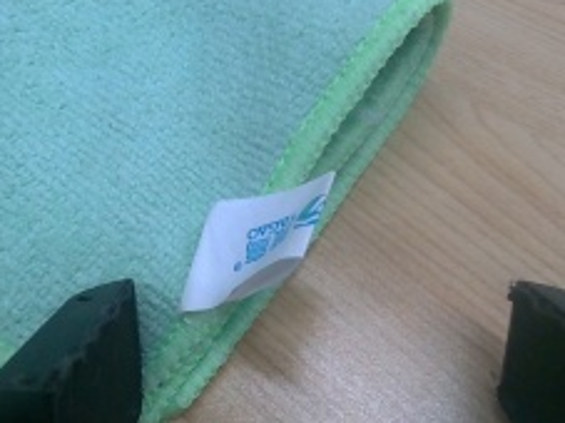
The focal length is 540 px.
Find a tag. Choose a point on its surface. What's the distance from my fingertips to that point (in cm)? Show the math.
Where the fingertips would meet: at (318, 317), depth ≈ 11.2 cm
Tag: at (255, 237), depth ≈ 9.5 cm
Ahead = object depth - fingertip depth = 9.5 - 11.2 = -1.7 cm
Right of the fingertips ≈ -1.2 cm
Down from the fingertips ≈ -1.5 cm
Total distance = √(ahead² + right² + down²) = √((-1.7)² + (-1.2)² + (-1.5)²) = 2.6 cm
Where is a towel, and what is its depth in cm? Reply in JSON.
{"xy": [80, 110], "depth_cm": 10.7}
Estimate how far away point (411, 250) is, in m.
0.118
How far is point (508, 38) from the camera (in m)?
0.145
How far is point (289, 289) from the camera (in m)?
0.115
